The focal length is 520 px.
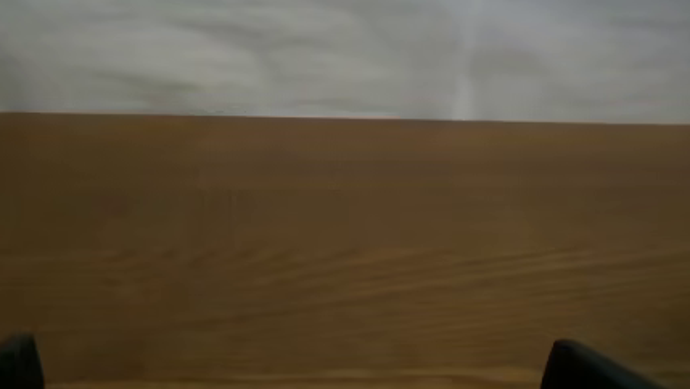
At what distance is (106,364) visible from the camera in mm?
300

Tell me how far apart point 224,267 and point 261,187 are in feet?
0.400

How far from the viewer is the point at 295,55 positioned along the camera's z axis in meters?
0.605

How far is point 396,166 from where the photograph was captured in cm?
55.5

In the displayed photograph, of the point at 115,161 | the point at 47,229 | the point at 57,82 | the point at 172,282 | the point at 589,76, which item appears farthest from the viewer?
the point at 589,76

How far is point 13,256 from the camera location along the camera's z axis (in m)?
0.367

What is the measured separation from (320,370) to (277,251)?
117mm

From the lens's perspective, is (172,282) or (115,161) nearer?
(172,282)

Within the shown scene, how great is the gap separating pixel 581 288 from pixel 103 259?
0.360 metres

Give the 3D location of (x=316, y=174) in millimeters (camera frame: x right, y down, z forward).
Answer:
(-30, -20, 523)

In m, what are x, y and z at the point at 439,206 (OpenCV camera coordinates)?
(0.086, 0.011, 0.496)

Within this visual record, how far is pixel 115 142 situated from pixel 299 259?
0.891 ft

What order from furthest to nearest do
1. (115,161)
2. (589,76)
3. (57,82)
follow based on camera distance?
(589,76)
(57,82)
(115,161)

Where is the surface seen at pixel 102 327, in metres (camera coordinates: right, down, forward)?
(-0.157, 0.086, 0.322)

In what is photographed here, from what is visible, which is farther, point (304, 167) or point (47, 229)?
point (304, 167)

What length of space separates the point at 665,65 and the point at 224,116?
1.810 ft

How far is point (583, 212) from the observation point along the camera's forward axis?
1.681 feet

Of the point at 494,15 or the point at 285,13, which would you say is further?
the point at 494,15

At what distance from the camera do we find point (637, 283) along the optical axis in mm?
427

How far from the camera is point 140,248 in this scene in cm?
39.2

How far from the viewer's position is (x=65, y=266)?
14.38 inches

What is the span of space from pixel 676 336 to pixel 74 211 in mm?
462

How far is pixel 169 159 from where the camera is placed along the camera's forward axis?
20.25 inches
